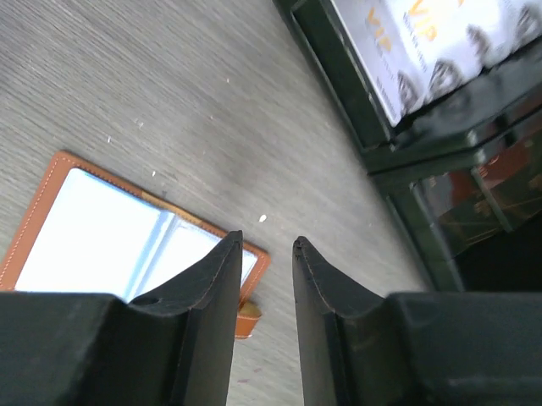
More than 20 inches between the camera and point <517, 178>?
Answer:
No
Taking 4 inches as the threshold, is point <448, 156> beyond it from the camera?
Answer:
Yes
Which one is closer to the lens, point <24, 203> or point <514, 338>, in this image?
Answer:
Point <514, 338>
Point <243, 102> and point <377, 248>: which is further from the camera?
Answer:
Point <377, 248>
